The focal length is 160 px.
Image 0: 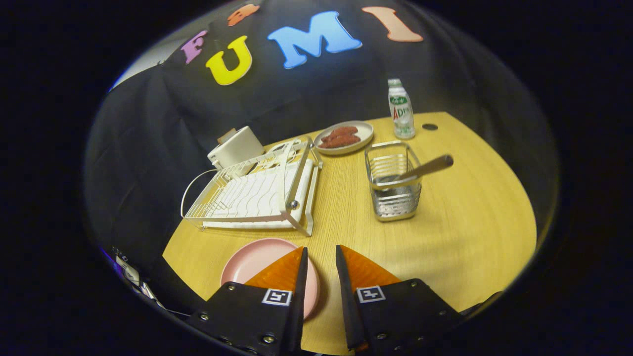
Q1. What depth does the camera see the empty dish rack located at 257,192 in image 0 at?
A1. 43.7cm.

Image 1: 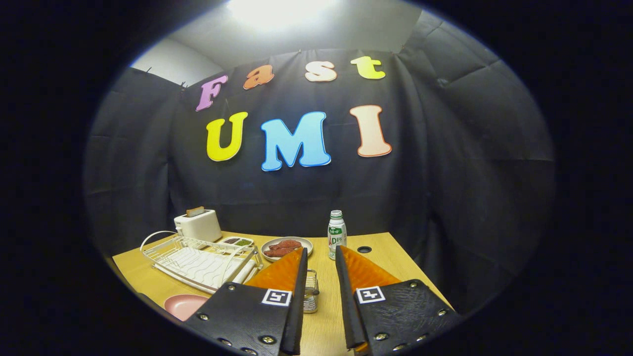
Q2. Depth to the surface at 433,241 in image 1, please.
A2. 61.9cm.

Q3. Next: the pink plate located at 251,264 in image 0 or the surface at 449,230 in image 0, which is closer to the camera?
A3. The surface at 449,230 in image 0.

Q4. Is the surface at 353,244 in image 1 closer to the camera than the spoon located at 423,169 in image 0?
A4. No.

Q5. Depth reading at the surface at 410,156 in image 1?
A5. 68.9cm.

